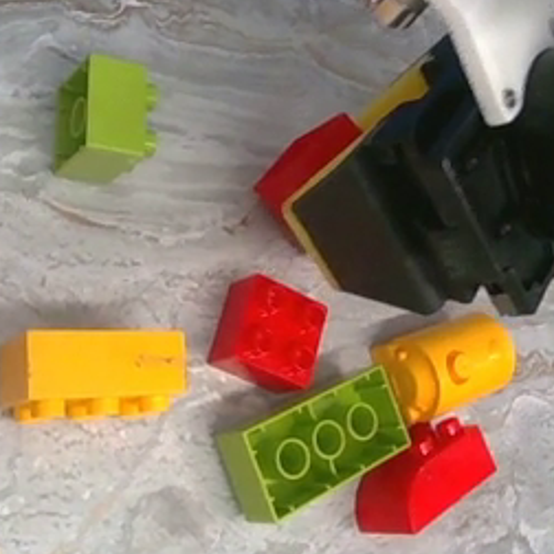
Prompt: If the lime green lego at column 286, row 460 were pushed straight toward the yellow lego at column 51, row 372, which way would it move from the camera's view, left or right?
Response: left

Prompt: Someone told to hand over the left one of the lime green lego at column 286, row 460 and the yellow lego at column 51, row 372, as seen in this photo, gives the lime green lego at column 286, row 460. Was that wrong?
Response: yes

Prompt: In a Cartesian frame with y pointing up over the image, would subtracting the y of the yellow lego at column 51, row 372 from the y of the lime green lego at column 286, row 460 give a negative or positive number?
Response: negative

